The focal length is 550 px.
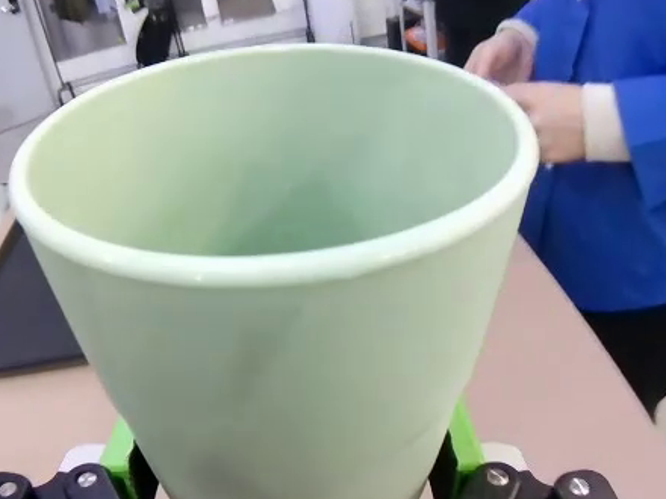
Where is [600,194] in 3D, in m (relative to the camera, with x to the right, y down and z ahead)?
(0.292, -0.059, 0.552)

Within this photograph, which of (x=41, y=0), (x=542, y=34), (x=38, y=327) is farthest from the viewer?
(x=41, y=0)

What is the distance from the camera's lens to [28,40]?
3.528 m

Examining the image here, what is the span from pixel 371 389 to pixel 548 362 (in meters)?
0.340

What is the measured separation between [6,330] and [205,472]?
478mm

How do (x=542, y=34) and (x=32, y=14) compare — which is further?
(x=32, y=14)

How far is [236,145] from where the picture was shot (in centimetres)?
11.9

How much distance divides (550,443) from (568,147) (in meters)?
0.290

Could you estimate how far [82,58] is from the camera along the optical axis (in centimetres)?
381.9

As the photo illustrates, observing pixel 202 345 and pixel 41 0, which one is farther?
pixel 41 0

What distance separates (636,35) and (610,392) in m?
0.341

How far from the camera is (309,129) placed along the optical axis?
0.392 ft

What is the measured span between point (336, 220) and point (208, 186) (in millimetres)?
31

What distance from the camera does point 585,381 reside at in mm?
348

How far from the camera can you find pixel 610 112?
1.500 feet

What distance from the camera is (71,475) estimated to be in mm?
94

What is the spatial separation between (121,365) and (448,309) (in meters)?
0.043

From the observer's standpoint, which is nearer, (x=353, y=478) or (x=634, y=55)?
(x=353, y=478)

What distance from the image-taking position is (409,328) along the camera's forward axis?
6.4 cm

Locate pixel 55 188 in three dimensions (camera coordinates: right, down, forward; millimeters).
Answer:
(-47, -10, 84)

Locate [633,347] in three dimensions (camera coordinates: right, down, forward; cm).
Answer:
(36.7, 11.7, 59.4)

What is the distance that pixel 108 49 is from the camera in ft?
12.582

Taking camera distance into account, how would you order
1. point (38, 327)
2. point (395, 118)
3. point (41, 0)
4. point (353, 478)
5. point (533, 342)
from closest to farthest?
point (353, 478)
point (395, 118)
point (533, 342)
point (38, 327)
point (41, 0)
